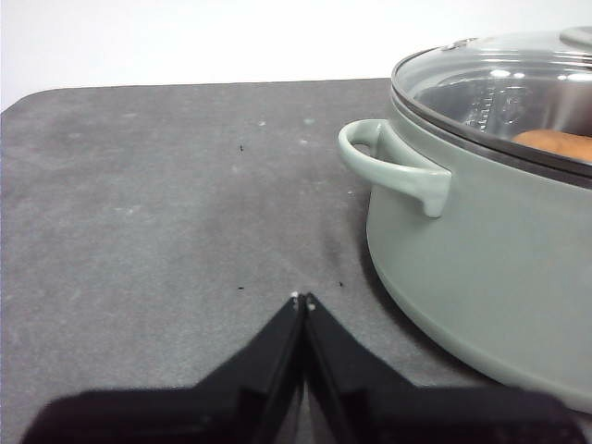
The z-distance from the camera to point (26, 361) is 25 cm.
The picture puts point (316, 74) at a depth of 76 cm.
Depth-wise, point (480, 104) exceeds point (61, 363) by 6 cm.
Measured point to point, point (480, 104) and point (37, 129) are 55 cm apart.
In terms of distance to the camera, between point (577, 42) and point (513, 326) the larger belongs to point (577, 42).
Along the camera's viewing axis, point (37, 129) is 56 cm out.
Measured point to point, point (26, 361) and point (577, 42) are 43 cm apart.
